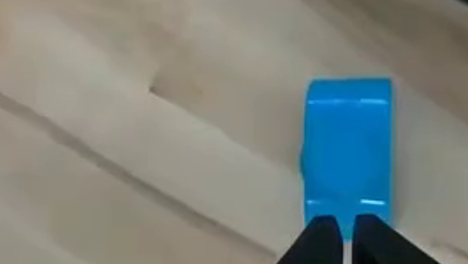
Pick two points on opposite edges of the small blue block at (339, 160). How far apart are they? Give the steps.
Physical size ≈ 3.3 cm
Opposite edges: (301, 160), (391, 160)
Size in pixels = 391 - 301 = 90 px
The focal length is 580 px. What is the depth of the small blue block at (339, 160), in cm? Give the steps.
Distance from the camera = focal length × physical size / size in pixels = 580 × 3.3 / 90 = 21.3 cm
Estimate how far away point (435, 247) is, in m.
0.249
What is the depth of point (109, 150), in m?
0.283
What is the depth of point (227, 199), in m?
0.269
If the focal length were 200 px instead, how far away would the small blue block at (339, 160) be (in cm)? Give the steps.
Distance from the camera = focal length × physical size / size in pixels = 200 × 3.3 / 90 = 7.3 cm
